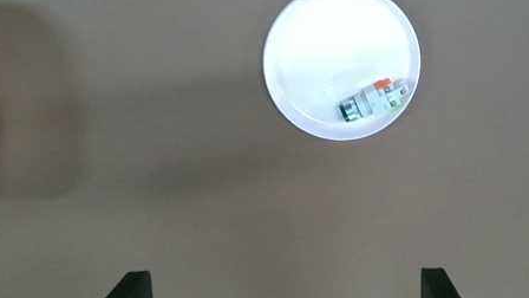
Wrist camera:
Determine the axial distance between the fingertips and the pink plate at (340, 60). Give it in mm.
398

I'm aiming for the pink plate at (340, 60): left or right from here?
right

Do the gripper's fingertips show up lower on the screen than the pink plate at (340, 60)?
yes

